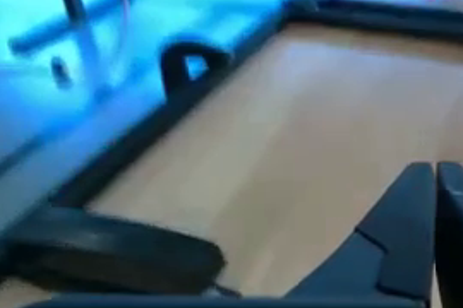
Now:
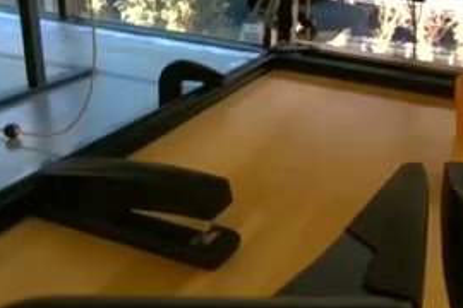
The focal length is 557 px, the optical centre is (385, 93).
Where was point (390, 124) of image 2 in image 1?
[422, 95]
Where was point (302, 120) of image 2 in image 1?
[321, 99]
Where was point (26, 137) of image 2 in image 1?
[74, 73]
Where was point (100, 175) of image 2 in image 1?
[72, 239]
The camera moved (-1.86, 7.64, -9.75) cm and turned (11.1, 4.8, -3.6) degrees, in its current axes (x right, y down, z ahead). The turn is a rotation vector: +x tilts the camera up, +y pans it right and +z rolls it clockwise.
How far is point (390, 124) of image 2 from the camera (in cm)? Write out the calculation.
Same point in image 1: (422, 95)
Lens distortion: small
With the camera's turn undone = (422, 95) rotated by (-11.1, -4.8, 3.6) degrees = (372, 205)
Shift in y = 205 - 124 = 81 px
Pixels from centre = 205 - 93 = 112 px
Depth = (focal length * move down - pixels from centre * move ahead) / shift = (557 * 7.64 - 112 * (-9.75)) / 81 = (4255.48 - (-1092)) / 81 = 5347.48 / 81 = 66.0 cm
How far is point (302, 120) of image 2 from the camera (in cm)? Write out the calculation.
Same point in image 1: (321, 99)
Lens distortion: small
With the camera's turn undone = (321, 99) rotated by (-11.1, -4.8, 3.6) degrees = (267, 204)
Shift in y = 204 - 120 = 84 px
Pixels from centre = 204 - 93 = 111 px
Depth = (focal length * move down - pixels from centre * move ahead) / shift = (557 * 7.64 - 111 * (-9.75)) / 84 = (4255.48 - (-1082.25)) / 84 = 5337.73 / 84 = 63.5 cm
